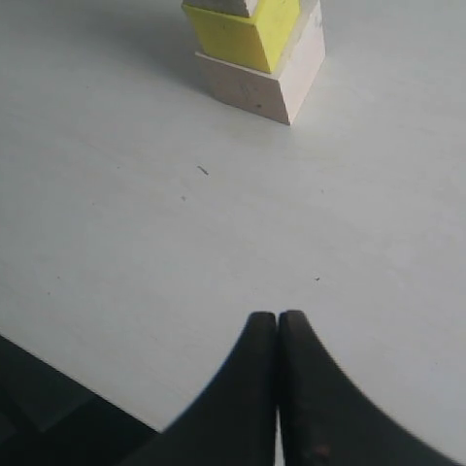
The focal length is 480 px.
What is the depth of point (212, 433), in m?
0.068
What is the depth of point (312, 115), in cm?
44.9
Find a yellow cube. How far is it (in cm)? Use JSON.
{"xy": [251, 43], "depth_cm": 34.7}
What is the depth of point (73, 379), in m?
0.421
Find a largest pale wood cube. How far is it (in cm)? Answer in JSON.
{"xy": [274, 96], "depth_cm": 40.5}
